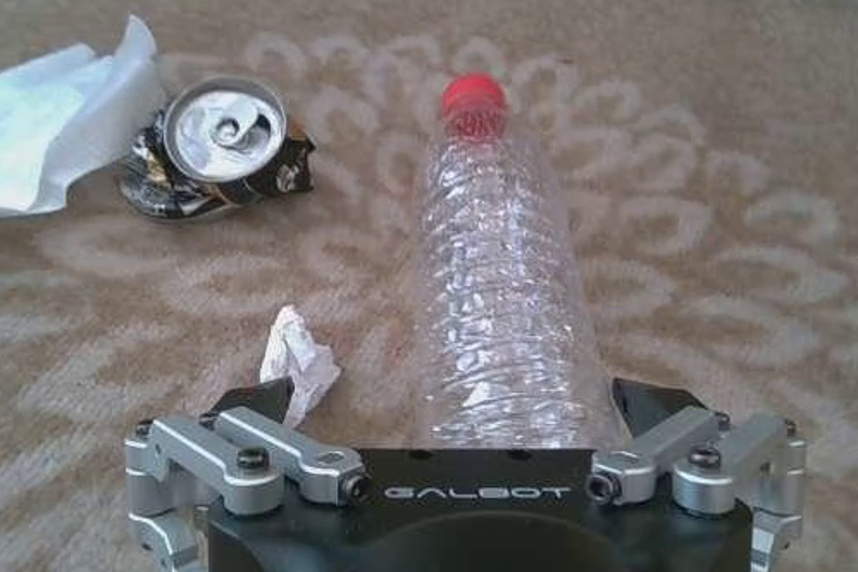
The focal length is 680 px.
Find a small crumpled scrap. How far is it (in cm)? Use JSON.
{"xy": [297, 364], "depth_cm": 24.0}
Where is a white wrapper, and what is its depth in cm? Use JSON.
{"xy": [0, 145], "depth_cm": 31.9}
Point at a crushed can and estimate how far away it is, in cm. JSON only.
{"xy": [216, 145], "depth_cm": 29.2}
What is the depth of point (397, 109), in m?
0.385
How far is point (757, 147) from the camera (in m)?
0.389
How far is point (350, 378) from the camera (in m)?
0.258
